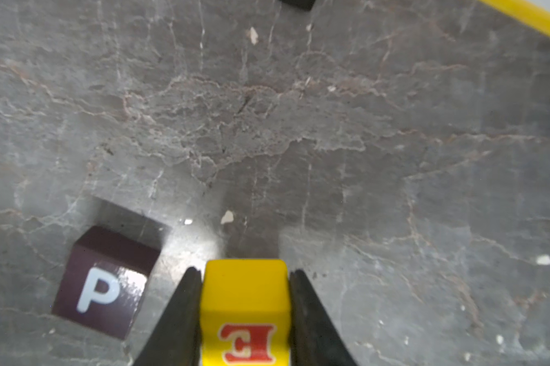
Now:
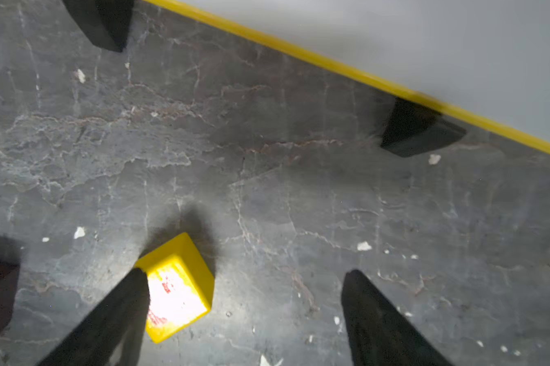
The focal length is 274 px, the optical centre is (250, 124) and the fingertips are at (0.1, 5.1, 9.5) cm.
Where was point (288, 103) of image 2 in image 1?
[487, 88]
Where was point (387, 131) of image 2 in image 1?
out of view
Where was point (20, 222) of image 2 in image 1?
[162, 199]
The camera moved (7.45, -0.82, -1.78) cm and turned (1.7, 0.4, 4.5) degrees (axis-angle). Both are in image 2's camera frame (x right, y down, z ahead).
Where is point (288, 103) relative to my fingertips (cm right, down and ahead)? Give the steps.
Match in image 1: (487, 88)
Lens distortion: small
With the camera's turn undone = (487, 88) rotated by (-1.7, -0.4, -4.5) degrees = (479, 78)
Disparity in x = 479 − 288 = 191 px
Pixels from centre = 479 − 250 = 229 px
Depth = (focal length × move right − pixels from centre × move ahead) / disparity = (274 × 7.45 − 229 × (-1.78)) / 191 = (2041.3 − (-407.62)) / 191 = 2448.92 / 191 = 12.8 cm
Right of the camera = (x − centre x) × depth / focal length = (288 − 250) × 12.8 / 274 = 1.8 cm
Down from the camera = (y − centre y) × depth / focal length = (103 − 124) × 12.8 / 274 = -1.0 cm
Offset = (right, down, depth) − fingertips = (1.8, -1.0, 12.8) − (0.1, 5.1, 9.5) = (1.7, -6.1, 3.3) cm
Between the fingers? no
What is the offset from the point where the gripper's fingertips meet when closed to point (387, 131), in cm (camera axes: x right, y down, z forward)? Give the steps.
Match in image 1: out of view, so can't triangulate
Depth ≈ 12.7 cm
Right of the camera = (x − centre x) × depth / focal length = (387 − 250) × 12.7 / 274 = 6.3 cm
Down from the camera = (y − centre y) × depth / focal length = (131 − 124) × 12.7 / 274 = 0.3 cm
Offset = (right, down, depth) − fingertips = (6.3, 0.3, 12.7) − (0.1, 5.1, 9.5) = (6.2, -4.8, 3.2) cm
Between the fingers? no
